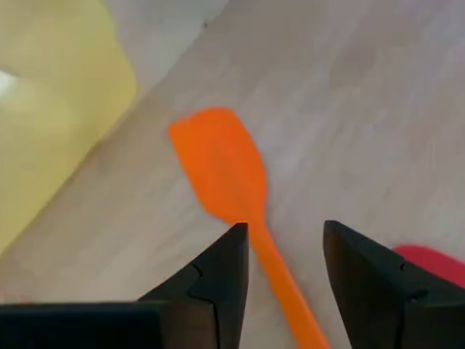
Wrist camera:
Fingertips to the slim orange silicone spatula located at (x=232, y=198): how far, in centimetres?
About 5.2 cm.

